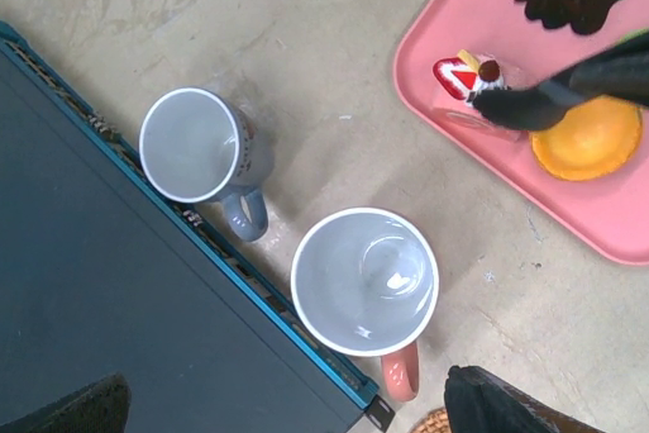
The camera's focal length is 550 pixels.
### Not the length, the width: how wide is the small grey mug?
3.3 inches

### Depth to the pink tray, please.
13.4 inches

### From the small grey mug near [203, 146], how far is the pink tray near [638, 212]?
10.9 inches

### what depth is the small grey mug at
13.4 inches

